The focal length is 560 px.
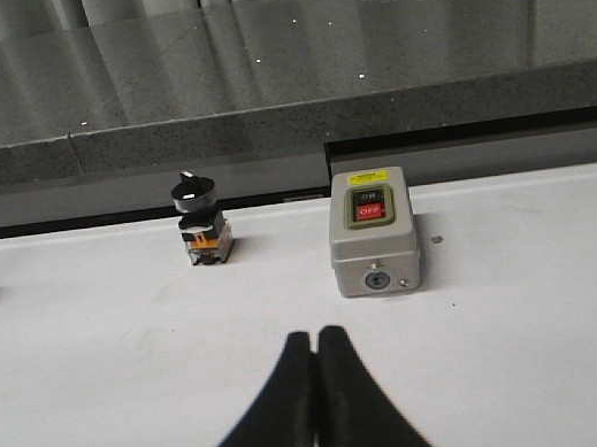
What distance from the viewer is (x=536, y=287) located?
1.205ft

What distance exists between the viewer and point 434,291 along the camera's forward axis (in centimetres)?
38.5

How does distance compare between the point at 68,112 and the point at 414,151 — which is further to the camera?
the point at 68,112

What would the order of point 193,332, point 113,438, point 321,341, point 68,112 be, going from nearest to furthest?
point 321,341 < point 113,438 < point 193,332 < point 68,112

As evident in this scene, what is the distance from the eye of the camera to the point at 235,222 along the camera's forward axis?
0.519m

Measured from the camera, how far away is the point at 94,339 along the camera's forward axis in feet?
1.345

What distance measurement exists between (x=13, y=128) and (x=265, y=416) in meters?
0.565

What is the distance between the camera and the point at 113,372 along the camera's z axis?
376 millimetres

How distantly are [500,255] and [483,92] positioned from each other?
13.8 centimetres

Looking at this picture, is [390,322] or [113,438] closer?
[113,438]

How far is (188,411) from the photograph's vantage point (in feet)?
1.102

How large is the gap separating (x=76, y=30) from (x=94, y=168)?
0.639 metres

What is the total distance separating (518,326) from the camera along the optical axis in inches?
13.45

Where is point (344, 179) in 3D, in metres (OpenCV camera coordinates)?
(0.036, -0.034, 0.438)

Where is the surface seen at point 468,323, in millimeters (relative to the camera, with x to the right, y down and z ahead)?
(106, 62, 352)

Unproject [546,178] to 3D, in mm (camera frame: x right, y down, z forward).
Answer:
(212, -38, 481)

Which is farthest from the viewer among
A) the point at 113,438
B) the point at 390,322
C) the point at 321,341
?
the point at 390,322

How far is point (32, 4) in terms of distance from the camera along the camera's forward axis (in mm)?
1081

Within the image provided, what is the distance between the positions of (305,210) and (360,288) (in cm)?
14.4

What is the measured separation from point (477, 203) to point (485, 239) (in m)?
0.053

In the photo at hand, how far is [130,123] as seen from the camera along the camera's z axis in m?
0.509

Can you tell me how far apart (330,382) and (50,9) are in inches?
46.34
